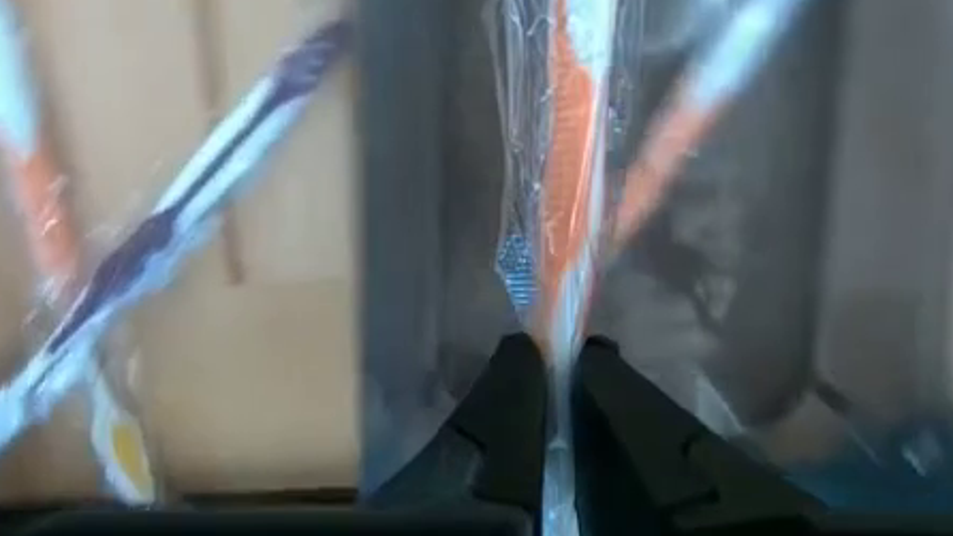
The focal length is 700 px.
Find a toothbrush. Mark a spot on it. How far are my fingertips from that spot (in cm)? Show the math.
Where the fingertips would meet: at (556, 367), depth ≈ 10.9 cm
Toothbrush: at (135, 270), depth ≈ 21.1 cm
Forward = object depth - fingertip depth = 21.1 - 10.9 = 10.2 cm
Right of the fingertips ≈ -11.9 cm
Down from the fingertips ≈ -1.2 cm
Total distance = √(forward² + right² + down²) = √(10.2² + (-11.9)² + (-1.2)²) = 15.7 cm
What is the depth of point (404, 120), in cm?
20.9
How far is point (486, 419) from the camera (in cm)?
7.6
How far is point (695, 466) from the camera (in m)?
0.066
